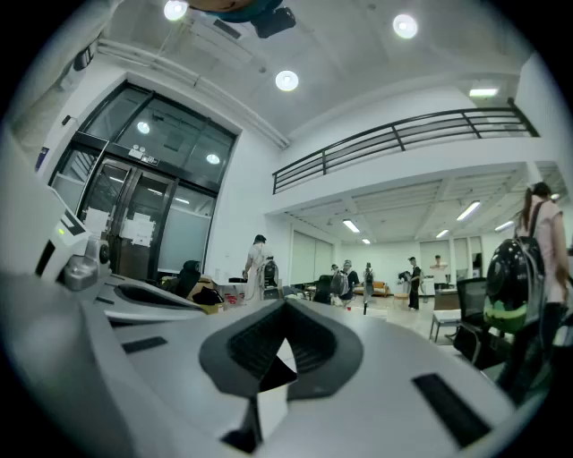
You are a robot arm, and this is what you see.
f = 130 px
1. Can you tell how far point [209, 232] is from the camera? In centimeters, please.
268.7
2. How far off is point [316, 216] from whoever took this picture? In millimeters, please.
4035
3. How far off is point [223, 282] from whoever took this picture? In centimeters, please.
212.0
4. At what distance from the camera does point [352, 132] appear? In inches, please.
94.5
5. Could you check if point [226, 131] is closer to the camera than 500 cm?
Yes
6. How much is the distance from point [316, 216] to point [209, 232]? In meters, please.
2.916
